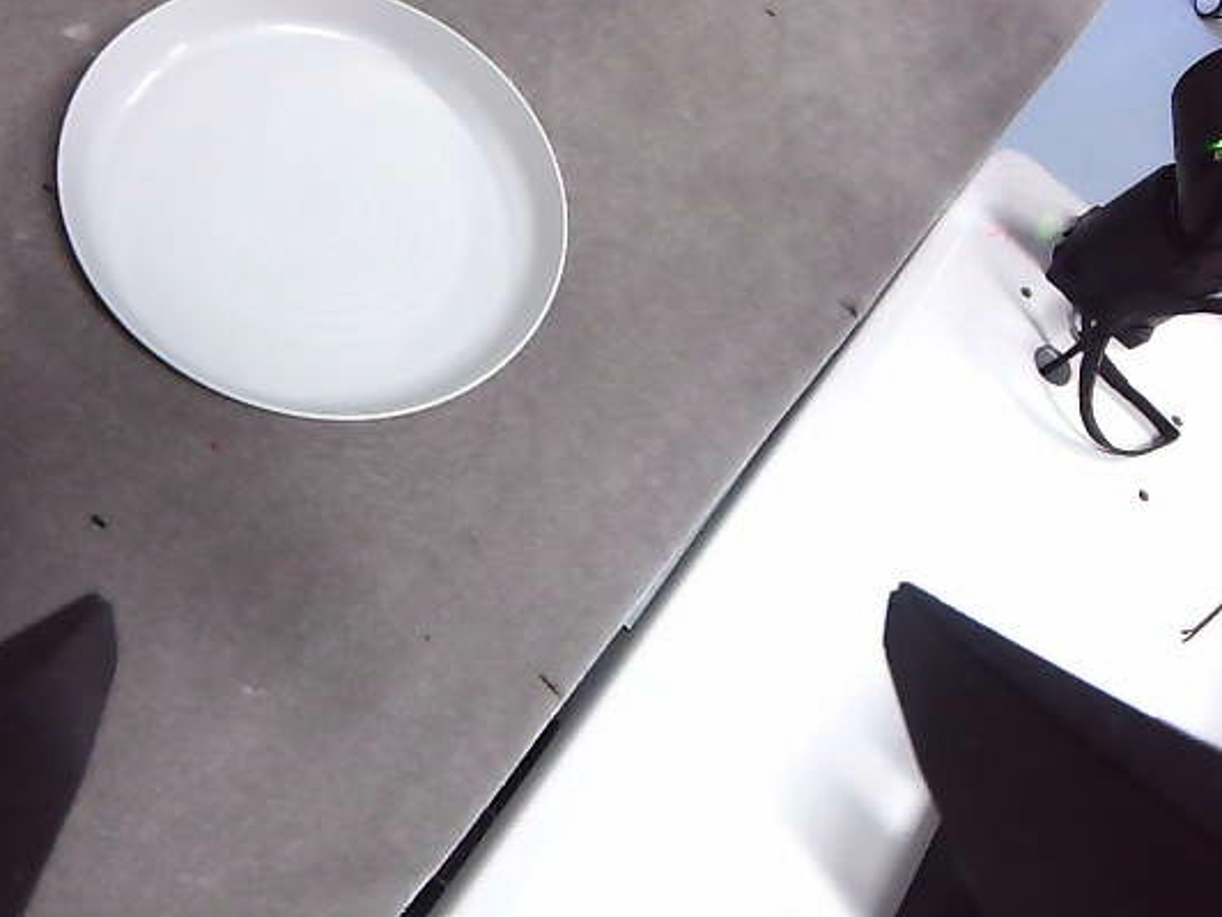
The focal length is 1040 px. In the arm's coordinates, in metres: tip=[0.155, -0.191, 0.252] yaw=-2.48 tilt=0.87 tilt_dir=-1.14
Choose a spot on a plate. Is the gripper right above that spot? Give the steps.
Plate: at (311, 191)
Going straight down, the gripper lands at: (313, 804)
Error right in the picture ~ -0.020 m
Error up in the picture ~ 0.216 m
Picture right, in the arm's axes = (cos(yaw), sin(yaw)) = (cos(-2.48), sin(-2.48)) = (-0.789, -0.614)
Picture up, in the arm's axes = (-sin(yaw), cos(yaw)) = (0.614, -0.789)
Move = error right * picture right + error up * picture up = -0.020 * (-0.789, -0.614) + 0.216 * (0.614, -0.789) = (0.148, -0.158) m
Target = tip + move = (0.155, -0.191) + (0.148, -0.158) = (0.303, -0.349) m
Length of the move = sqrt(0.148**2 + (-0.158)**2) = 0.216 m
Lined up (within 0.02 m)? 0.216 >= 0.02, so no
